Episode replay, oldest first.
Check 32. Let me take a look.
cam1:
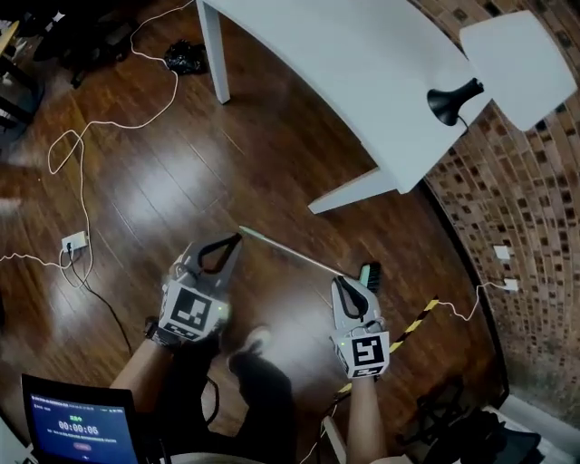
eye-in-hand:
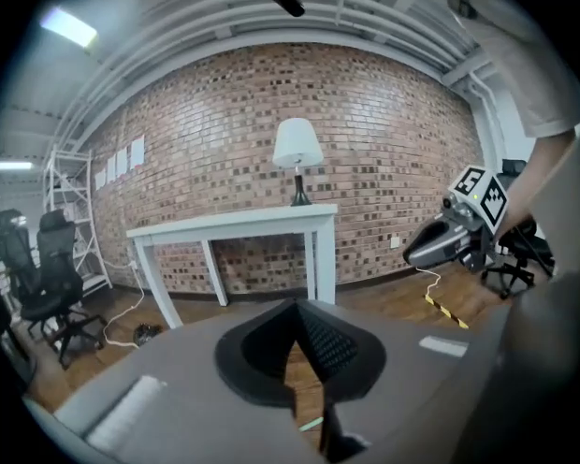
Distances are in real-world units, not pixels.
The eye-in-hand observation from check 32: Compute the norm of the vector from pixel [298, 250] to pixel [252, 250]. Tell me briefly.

About 0.345 meters, straight-line.

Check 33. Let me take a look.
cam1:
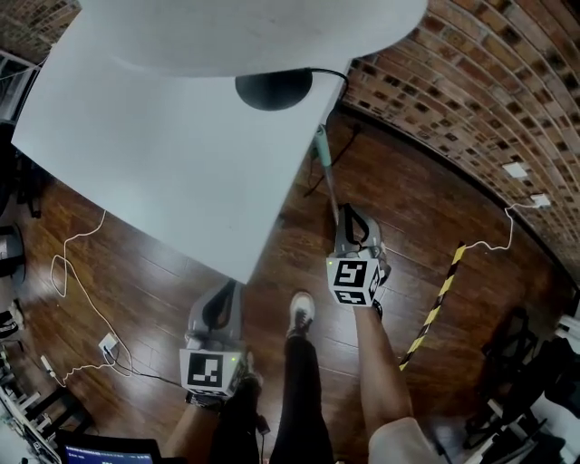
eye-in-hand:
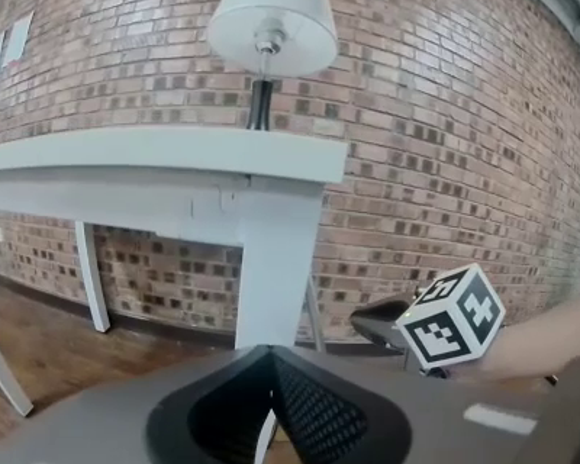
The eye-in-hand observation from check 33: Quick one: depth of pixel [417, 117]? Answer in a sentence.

I'd estimate 0.716 meters.

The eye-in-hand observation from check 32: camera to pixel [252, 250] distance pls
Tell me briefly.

1.040 meters or so.

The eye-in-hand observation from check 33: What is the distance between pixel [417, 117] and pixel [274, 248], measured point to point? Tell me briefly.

Roughly 0.865 meters in a straight line.

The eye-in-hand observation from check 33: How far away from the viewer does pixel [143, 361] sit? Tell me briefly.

Depth: 0.680 meters.

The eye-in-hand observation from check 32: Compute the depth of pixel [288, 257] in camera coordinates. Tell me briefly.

Roughly 1.057 meters from the viewpoint.

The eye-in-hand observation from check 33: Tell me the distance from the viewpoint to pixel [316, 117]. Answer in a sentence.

Pixel [316, 117] sits about 0.693 meters away.

